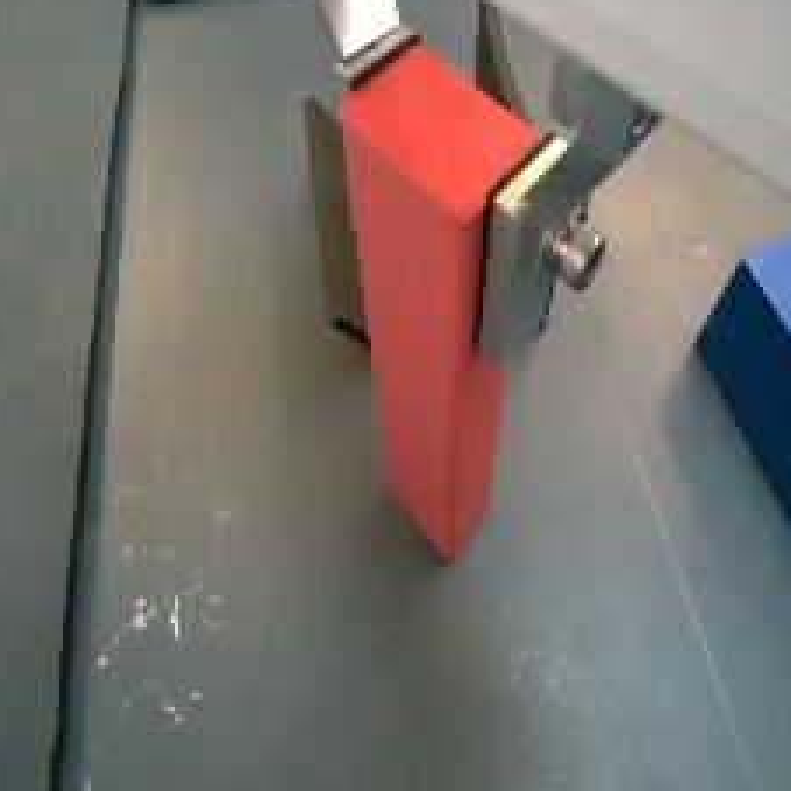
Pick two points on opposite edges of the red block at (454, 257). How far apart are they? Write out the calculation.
Actual size ≈ 14.6 cm
Edges: (432, 58), (483, 517)
Apparent size = √((483 − 432)² + (517 − 58)²) = 462 px
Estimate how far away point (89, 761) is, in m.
0.20
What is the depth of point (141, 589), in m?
0.23
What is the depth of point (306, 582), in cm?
22.9
